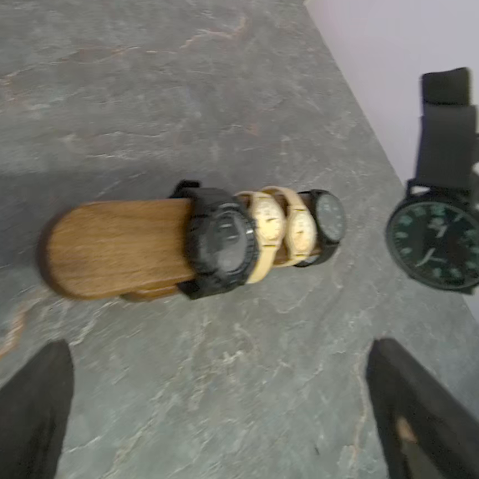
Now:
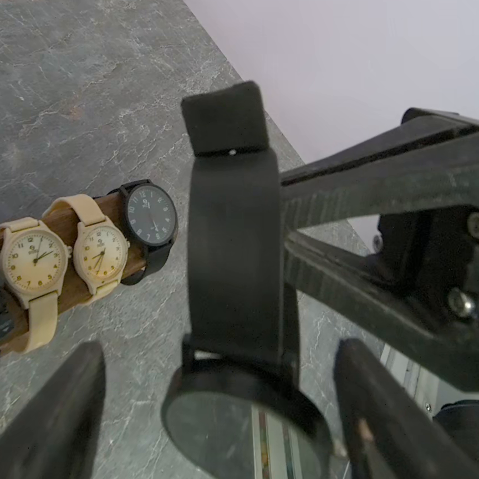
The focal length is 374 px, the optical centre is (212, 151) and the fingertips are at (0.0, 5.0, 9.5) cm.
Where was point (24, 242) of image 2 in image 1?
[263, 206]
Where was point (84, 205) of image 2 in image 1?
[291, 195]
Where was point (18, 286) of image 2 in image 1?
[258, 233]
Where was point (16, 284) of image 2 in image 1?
[258, 231]
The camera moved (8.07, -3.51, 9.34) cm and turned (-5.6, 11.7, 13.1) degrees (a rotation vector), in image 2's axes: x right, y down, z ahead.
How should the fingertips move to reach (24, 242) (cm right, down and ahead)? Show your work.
Same point in image 1: (263, 206)
Lens distortion: small
Corrected for the turn = (263, 206) rotated by (5.6, -11.7, -13.1) degrees = (194, 165)
Parallax in x = 194 - 24 = 170 px
Pixels from centre = 194 - 212 = -18 px
Depth = (focal length * move right - pixels from centre * move ahead) / parallax = (374 * 8.07 - (-18) * 9.34) / 170 = (3018.18 - (-168.12)) / 170 = 3186.3 / 170 = 18.7 cm
Right of the camera ~ -9.4 cm
Down from the camera ~ 4.3 cm
Offset = (right, down, depth) - fingertips = (-9.4, 4.3, 18.7) - (0.0, 5.0, 9.5) = (-9.4, -0.7, 9.2) cm
Between the fingers? no
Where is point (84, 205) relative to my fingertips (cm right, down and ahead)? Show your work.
Same point in image 1: (291, 195)
Lens distortion: small
Corrected for the turn = (291, 195) rotated by (5.6, -11.7, -13.1) degrees = (217, 148)
Parallax in x = 217 - 84 = 133 px
Pixels from centre = 217 - 212 = 5 px
Depth = (focal length * move right - pixels from centre * move ahead) / parallax = (374 * 8.07 - 5 * 9.34) / 133 = (3018.18 - 46.7) / 133 = 2971.48 / 133 = 22.3 cm
Right of the camera = (x - centre x) * depth / focal length = (84 - 212) * 22.3 / 374 = -7.6 cm
Down from the camera = (y - centre y) * depth / focal length = (205 - 151) * 22.3 / 374 = 3.2 cm
Offset = (right, down, depth) - fingertips = (-7.6, 3.2, 22.3) - (0.0, 5.0, 9.5) = (-7.6, -1.8, 12.8) cm
Between the fingers? no
